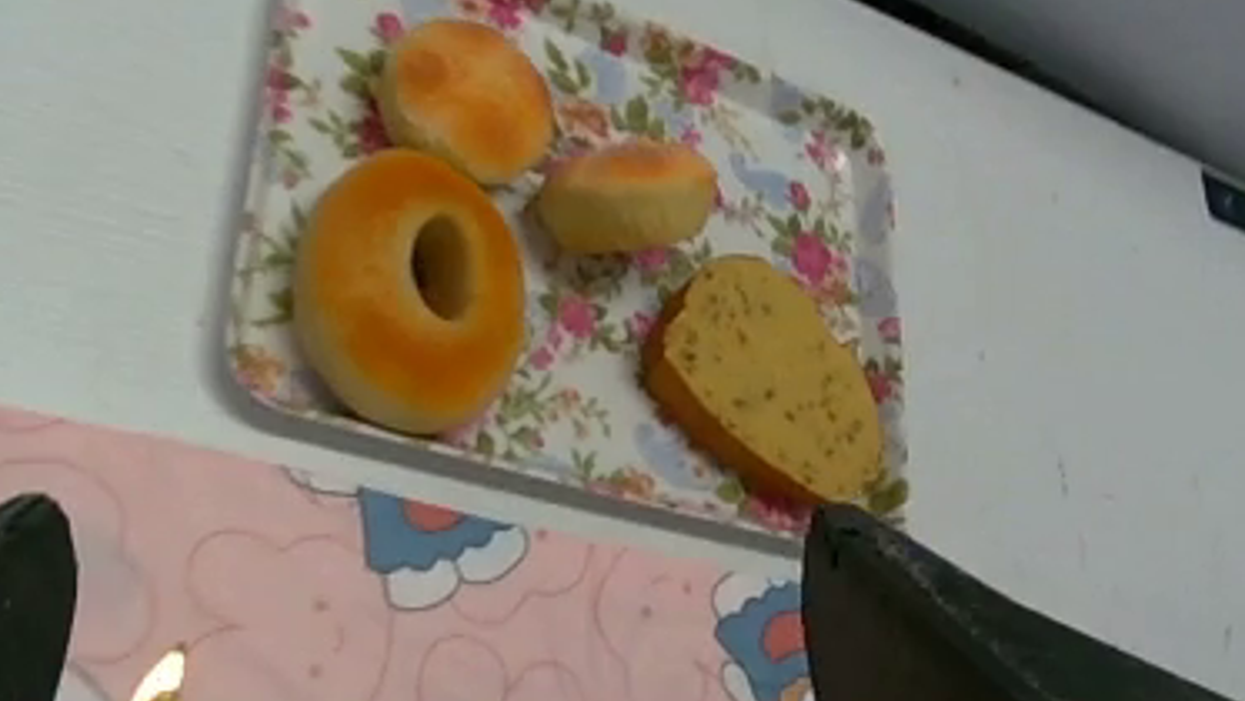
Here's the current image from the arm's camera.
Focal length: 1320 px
Q1. Looking at the small pale bun at [632, 195] and the larger toasted slice, which would be longer if you measured them in real life?
A1. The larger toasted slice

Q2. On screen, must the smaller round bun at [462, 101] move down or up to reach the larger toasted slice?
A2. Down

Q3. Imagine someone sliding the larger toasted slice over to the smaller round bun at [462, 101]. Right or left, in the image?
A3. Left

